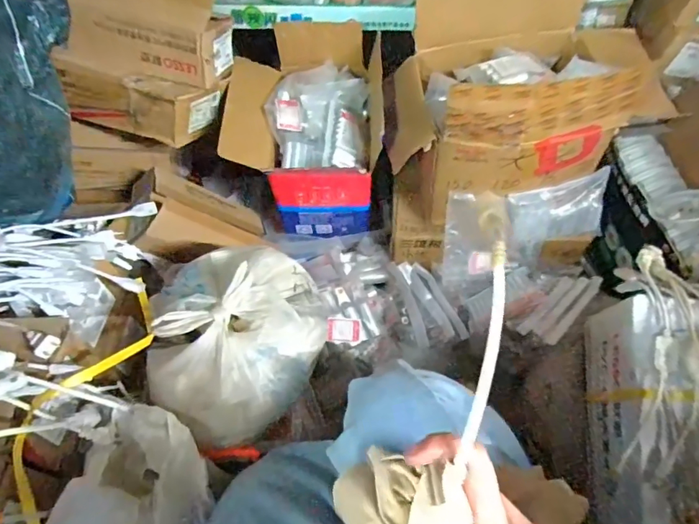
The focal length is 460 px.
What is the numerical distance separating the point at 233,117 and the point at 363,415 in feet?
2.21

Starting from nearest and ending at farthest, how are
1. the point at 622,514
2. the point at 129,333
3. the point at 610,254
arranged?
the point at 622,514
the point at 129,333
the point at 610,254

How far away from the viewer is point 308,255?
110.1cm

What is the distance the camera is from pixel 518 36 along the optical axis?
3.058 feet

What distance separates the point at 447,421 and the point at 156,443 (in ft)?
1.15

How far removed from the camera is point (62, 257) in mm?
650

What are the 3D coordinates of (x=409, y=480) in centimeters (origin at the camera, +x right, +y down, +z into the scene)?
(3.8, 13.7, 29.0)

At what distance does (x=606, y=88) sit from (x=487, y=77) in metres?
0.21

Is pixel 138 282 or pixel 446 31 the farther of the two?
pixel 446 31

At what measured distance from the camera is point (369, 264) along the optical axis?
43.74 inches

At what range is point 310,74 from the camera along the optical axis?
103.6cm

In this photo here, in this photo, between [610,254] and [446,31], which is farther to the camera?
[610,254]

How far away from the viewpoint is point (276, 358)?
25.19 inches

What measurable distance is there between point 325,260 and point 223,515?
650 mm

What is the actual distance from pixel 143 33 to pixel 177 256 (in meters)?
0.42

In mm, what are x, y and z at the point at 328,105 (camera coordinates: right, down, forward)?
(-44, -329, 970)

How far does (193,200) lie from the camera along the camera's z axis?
960mm

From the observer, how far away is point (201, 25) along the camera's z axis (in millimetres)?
857

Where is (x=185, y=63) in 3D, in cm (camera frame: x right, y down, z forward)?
(-31.0, -37.4, 87.1)

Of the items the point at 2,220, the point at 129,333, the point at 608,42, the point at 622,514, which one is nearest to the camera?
the point at 622,514

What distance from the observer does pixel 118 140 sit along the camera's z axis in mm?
1000

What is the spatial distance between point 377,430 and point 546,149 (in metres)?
0.60

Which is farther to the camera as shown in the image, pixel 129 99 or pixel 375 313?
pixel 375 313
